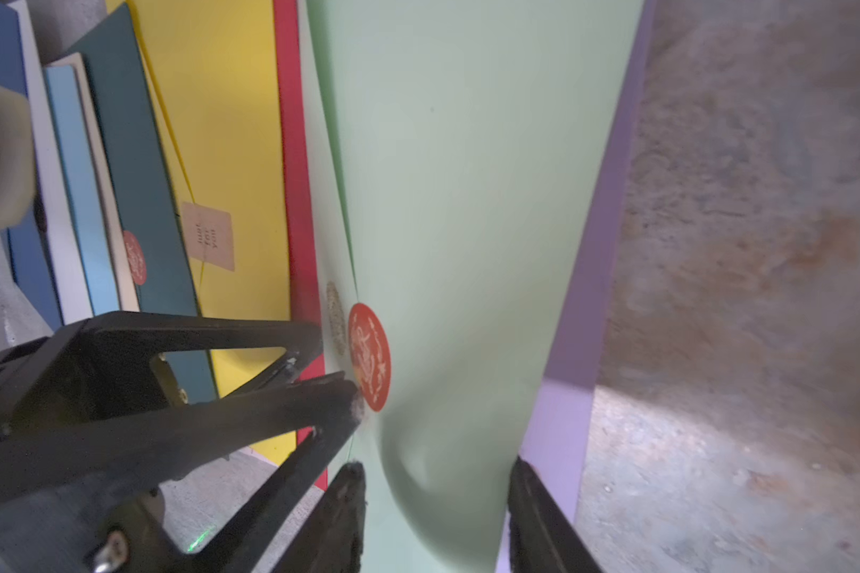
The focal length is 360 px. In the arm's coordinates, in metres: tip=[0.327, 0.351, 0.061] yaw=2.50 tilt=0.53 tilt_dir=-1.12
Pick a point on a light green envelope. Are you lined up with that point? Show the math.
Light green envelope: pixel (473, 35)
Going straight down, the gripper lands at: (487, 395)
Error right in the image ≈ -0.001 m
Error up in the image ≈ 0.105 m
Image right, in the arm's axes = (cos(yaw), sin(yaw)) = (cos(2.50), sin(2.50)) = (-0.801, 0.598)
Image up, in the arm's axes = (-sin(yaw), cos(yaw)) = (-0.598, -0.801)
Move = error right × image right + error up × image up = -0.001 × (-0.801, 0.598) + 0.105 × (-0.598, -0.801) = (-0.062, -0.085) m
Goal = tip + move = (0.327, 0.351) + (-0.062, -0.085) = (0.265, 0.266) m
Distance to move = √((-0.062)² + (-0.085)²) = 0.105 m
Lined up (within 0.02 m)? 0.105 ≥ 0.02, so no
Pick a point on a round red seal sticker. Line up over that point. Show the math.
Round red seal sticker: pixel (370, 350)
Going straight down, the gripper lands at: (487, 395)
Error right in the image ≈ -0.042 m
Error up in the image ≈ 0.013 m
Image right, in the arm's axes = (cos(yaw), sin(yaw)) = (cos(2.50), sin(2.50)) = (-0.801, 0.598)
Image up, in the arm's axes = (-sin(yaw), cos(yaw)) = (-0.598, -0.801)
Move = error right × image right + error up × image up = -0.042 × (-0.801, 0.598) + 0.013 × (-0.598, -0.801) = (0.026, -0.036) m
Goal = tip + move = (0.327, 0.351) + (0.026, -0.036) = (0.353, 0.315) m
Distance to move = √(0.026² + (-0.036)²) = 0.044 m
Lined up before the move (within 0.02 m)? 0.044 ≥ 0.02, so no
